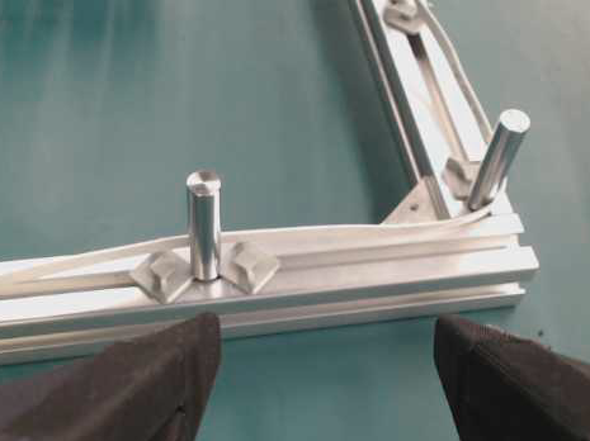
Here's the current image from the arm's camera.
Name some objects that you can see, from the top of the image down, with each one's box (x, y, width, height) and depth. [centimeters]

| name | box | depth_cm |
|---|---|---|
| metal cylindrical pin | [467, 109, 63, 103] | 31.0 |
| metal cylindrical pin | [187, 170, 34, 111] | 27.7 |

